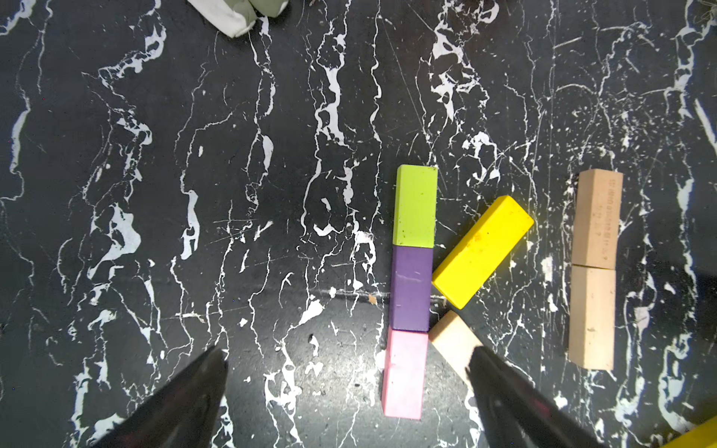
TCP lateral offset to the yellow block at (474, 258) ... right by 10 centimetres
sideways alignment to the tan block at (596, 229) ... right by 20 centimetres
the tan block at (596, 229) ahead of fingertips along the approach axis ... 12 centimetres
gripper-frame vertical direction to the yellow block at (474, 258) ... down
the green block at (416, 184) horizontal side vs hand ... right
